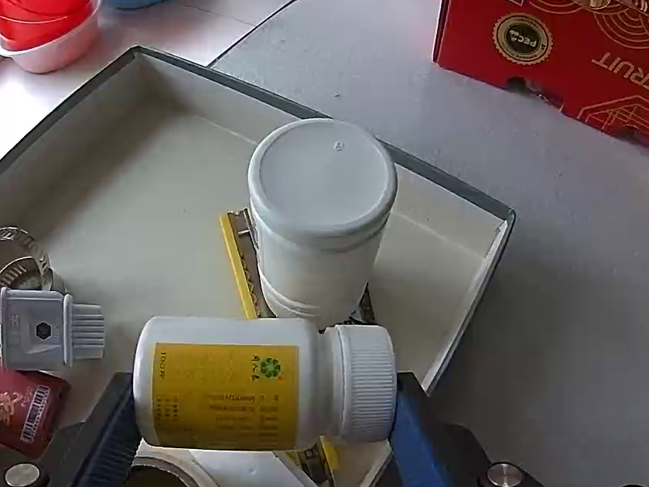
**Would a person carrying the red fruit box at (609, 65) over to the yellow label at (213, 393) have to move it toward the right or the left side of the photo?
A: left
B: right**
A

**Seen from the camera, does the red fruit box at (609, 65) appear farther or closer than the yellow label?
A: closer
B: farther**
B

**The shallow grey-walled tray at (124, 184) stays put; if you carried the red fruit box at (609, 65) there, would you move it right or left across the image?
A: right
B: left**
B

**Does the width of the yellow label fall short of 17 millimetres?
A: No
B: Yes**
A

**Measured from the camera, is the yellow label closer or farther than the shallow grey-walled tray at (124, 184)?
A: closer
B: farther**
A

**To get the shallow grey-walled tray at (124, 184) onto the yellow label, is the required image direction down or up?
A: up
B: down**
B

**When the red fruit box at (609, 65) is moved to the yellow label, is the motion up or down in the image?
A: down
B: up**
A

